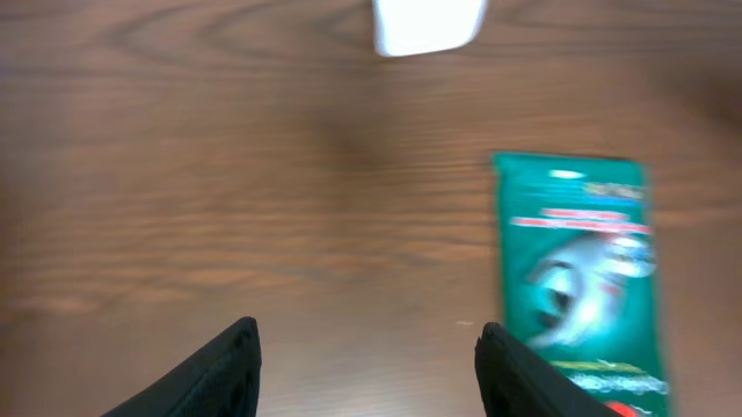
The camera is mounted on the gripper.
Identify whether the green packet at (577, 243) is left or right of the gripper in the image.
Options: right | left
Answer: right
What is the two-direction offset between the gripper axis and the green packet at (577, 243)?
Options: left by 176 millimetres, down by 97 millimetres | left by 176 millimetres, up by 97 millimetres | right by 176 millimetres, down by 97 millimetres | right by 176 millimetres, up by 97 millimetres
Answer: right by 176 millimetres, down by 97 millimetres
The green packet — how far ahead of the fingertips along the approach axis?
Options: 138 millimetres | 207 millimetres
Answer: 207 millimetres
